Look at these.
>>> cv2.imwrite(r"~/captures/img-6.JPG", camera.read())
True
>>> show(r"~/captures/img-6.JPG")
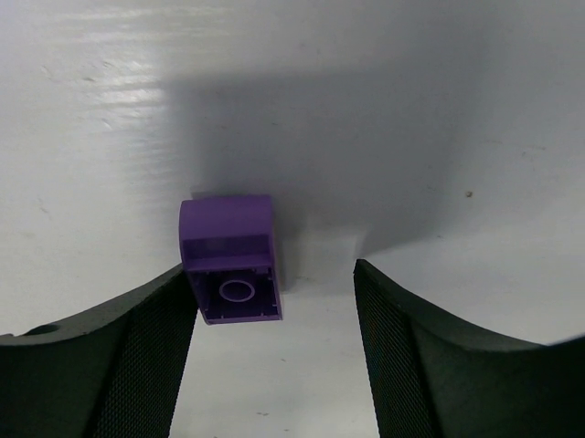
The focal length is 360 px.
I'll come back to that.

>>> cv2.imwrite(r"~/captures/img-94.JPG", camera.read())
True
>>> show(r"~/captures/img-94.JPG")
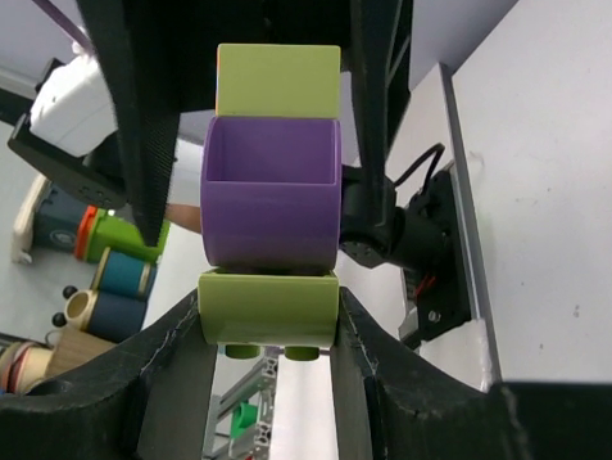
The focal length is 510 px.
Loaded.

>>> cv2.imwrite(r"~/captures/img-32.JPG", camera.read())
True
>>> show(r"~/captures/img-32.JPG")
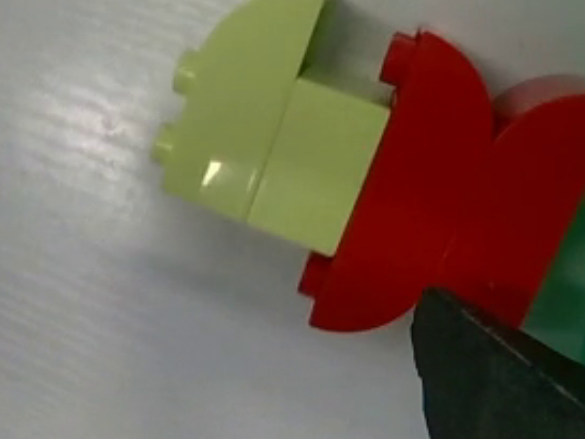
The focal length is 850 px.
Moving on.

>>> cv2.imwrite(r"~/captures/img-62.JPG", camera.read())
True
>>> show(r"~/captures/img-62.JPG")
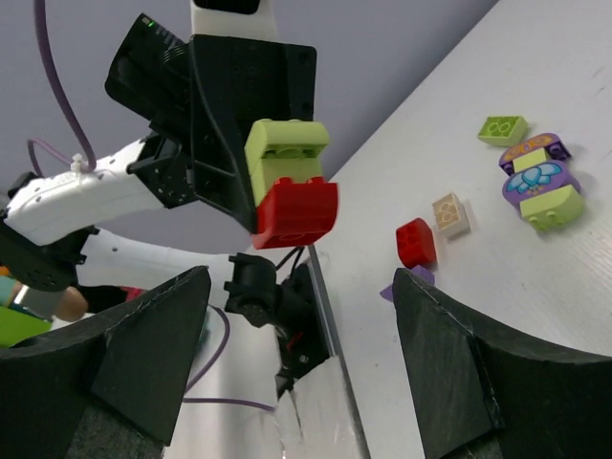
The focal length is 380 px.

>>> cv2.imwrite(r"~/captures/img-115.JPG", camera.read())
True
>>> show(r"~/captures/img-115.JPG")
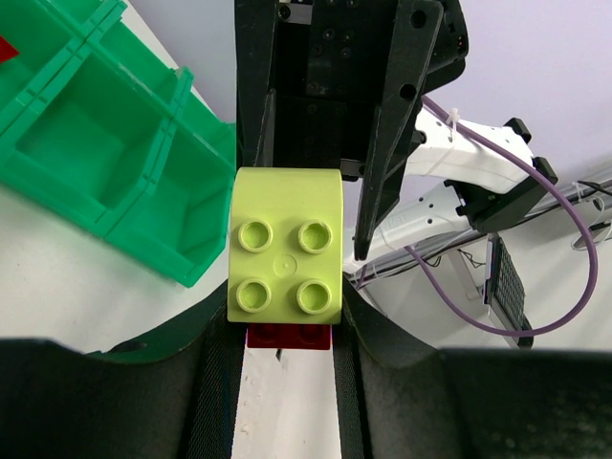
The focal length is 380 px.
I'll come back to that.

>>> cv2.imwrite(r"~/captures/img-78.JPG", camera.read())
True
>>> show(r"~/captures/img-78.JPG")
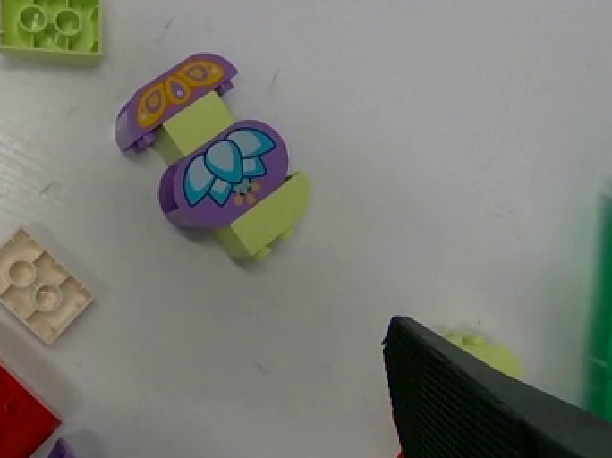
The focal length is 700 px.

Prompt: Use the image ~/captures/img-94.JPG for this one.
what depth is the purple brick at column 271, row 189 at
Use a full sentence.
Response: The purple brick at column 271, row 189 is at a depth of 118 mm.

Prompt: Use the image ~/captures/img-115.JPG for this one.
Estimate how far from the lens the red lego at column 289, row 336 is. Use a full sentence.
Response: The red lego at column 289, row 336 has a depth from the camera of 114 mm.

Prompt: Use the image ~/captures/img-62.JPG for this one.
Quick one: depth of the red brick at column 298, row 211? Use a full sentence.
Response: Seen from the camera, the red brick at column 298, row 211 lies at a depth of 170 mm.

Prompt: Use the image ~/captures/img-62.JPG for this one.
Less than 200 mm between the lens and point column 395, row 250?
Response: No.

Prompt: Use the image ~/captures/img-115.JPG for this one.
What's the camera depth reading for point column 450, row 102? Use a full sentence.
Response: From the look of it, point column 450, row 102 is 729 mm from the camera.

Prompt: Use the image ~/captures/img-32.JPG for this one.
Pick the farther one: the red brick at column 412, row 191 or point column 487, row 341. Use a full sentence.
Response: Of the red brick at column 412, row 191 and point column 487, row 341, the more distant from the viewpoint is the red brick at column 412, row 191.

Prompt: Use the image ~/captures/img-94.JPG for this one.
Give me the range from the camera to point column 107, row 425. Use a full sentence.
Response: Point column 107, row 425 sits 60 mm from the camera.

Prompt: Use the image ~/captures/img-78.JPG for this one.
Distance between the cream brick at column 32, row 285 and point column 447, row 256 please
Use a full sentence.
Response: The distance separating the cream brick at column 32, row 285 and point column 447, row 256 is roughly 239 mm.

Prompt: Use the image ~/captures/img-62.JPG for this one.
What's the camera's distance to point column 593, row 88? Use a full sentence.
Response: The depth of point column 593, row 88 is 406 mm.

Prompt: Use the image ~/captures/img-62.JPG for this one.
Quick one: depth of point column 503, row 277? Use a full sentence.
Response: Along the camera's viewing axis, point column 503, row 277 is 388 mm out.

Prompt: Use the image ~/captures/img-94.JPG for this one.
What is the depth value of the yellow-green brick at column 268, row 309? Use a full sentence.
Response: Measured from the camera, the yellow-green brick at column 268, row 309 is 121 mm away.

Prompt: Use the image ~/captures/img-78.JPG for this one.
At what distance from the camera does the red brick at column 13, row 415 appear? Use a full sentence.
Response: From the look of it, the red brick at column 13, row 415 is 278 mm from the camera.

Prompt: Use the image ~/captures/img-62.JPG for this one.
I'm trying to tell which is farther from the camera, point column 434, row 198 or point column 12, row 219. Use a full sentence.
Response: Between point column 12, row 219 and point column 434, row 198, the one that lies farther from the camera is point column 434, row 198.

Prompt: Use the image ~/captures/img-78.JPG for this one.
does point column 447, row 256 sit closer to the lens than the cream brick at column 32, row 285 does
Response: No.

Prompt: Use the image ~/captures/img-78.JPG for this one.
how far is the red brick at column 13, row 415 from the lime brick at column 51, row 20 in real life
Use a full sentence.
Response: From the lime brick at column 51, row 20 to the red brick at column 13, row 415 it is 183 mm.

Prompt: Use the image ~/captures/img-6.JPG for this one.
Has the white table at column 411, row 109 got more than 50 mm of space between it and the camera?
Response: Yes.

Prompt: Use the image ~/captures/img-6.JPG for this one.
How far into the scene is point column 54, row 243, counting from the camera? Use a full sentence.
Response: From the lens, point column 54, row 243 is about 142 mm away.

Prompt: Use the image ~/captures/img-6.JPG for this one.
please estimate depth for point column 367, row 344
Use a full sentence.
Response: Measured from the camera, point column 367, row 344 is 125 mm away.

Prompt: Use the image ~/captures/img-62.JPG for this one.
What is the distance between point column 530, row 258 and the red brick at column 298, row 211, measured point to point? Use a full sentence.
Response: The red brick at column 298, row 211 lies at a distance from point column 530, row 258 of about 307 mm.

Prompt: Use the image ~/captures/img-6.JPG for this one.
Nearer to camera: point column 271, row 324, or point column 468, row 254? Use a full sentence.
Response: Depth-wise, of point column 271, row 324 and point column 468, row 254, the nearer is point column 468, row 254.

